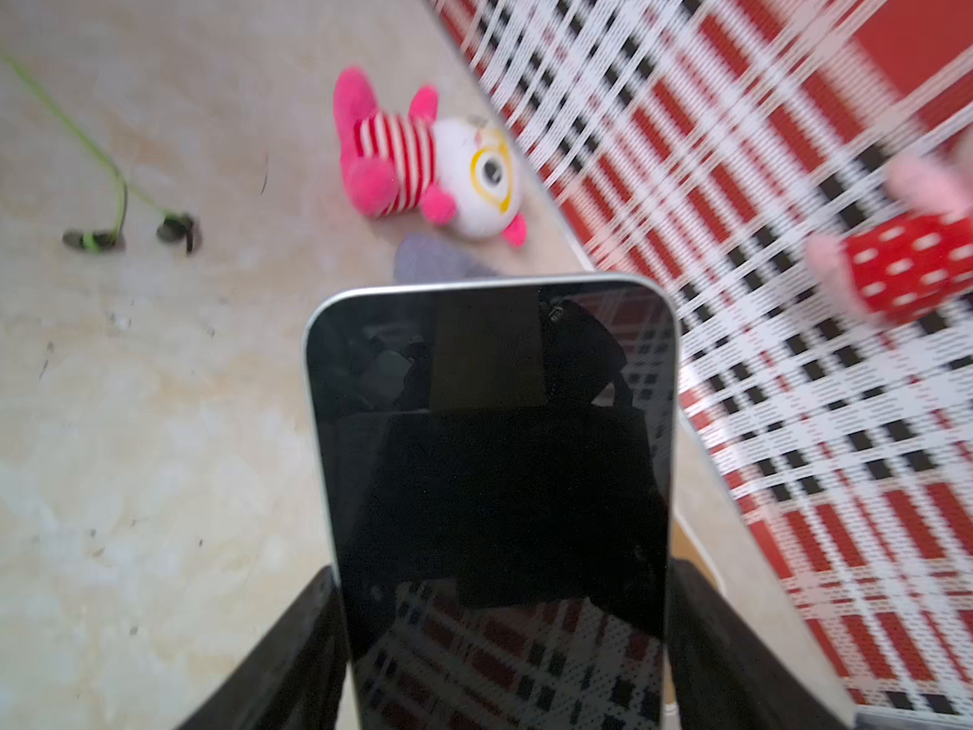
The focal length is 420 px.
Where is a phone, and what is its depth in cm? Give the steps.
Location: (492, 394)
Edge pixels: (327, 509), (669, 509)
Span in pixels = 669 - 327 = 342 px
Physical span ≈ 6.8 cm
Distance = focal length × physical span / span in pixels = 420 × 6.8 / 342 = 8.4 cm
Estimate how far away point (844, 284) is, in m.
0.315
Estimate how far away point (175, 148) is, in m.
0.341
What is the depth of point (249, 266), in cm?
33.2
